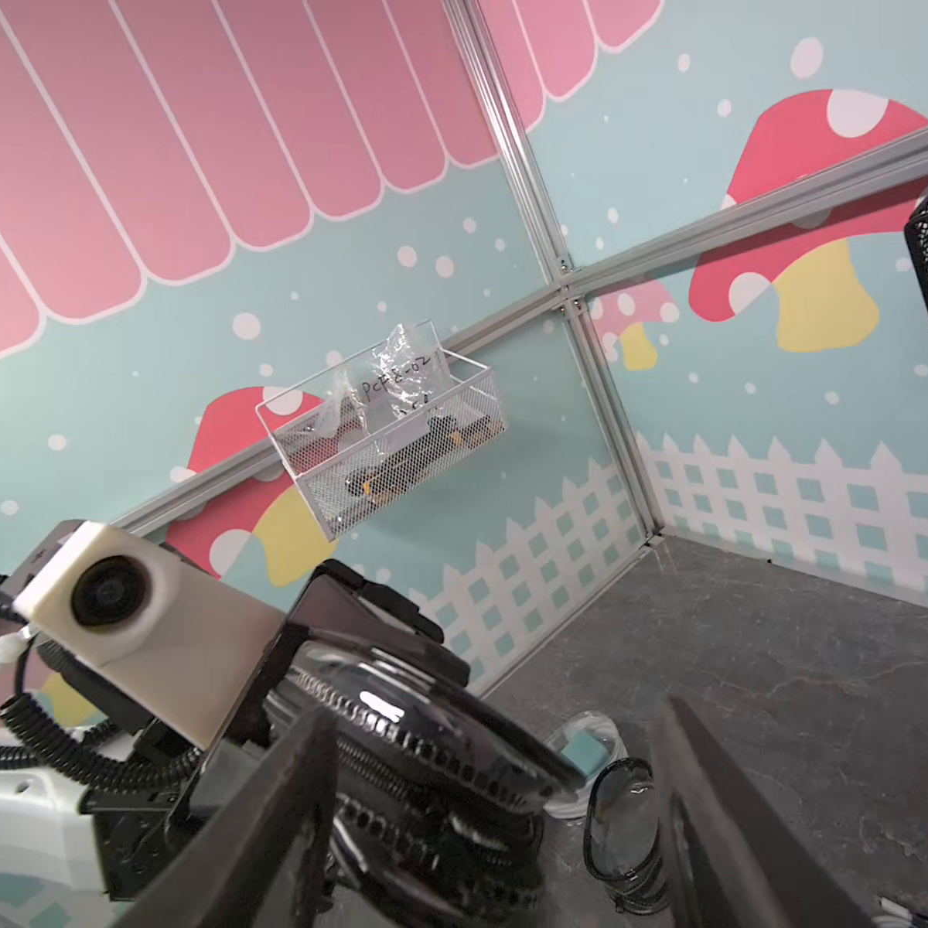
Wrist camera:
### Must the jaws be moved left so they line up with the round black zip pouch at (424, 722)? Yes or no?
Yes

